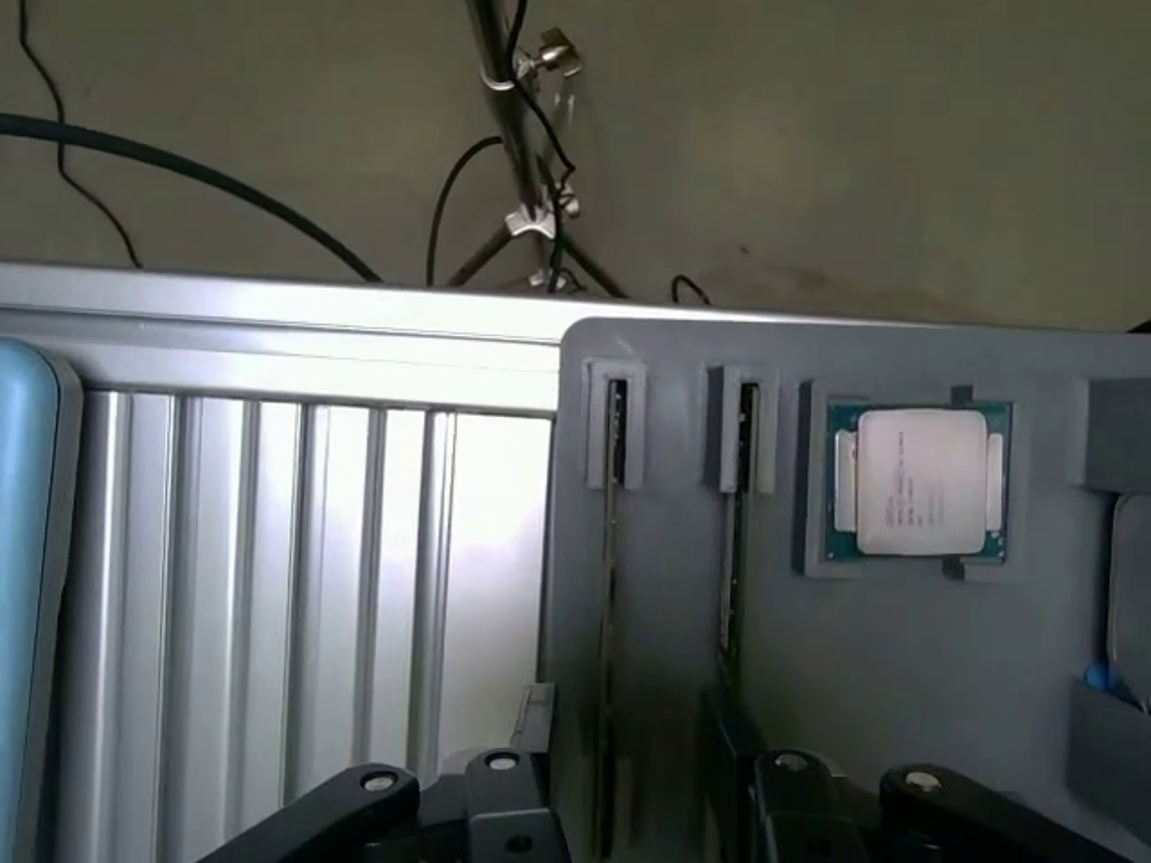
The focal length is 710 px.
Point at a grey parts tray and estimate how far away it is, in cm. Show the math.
Location: (876, 664)
Edges: (547, 589), (1105, 589)
Span in the image = 1105 - 547 = 558 px
Physical span ≈ 17.2 cm
Distance from the camera = focal length * physical span / span in the image = 710 * 17.2 / 558 = 21.9 cm
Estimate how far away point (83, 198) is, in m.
1.065
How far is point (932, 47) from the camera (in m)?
1.073
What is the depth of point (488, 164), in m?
1.070
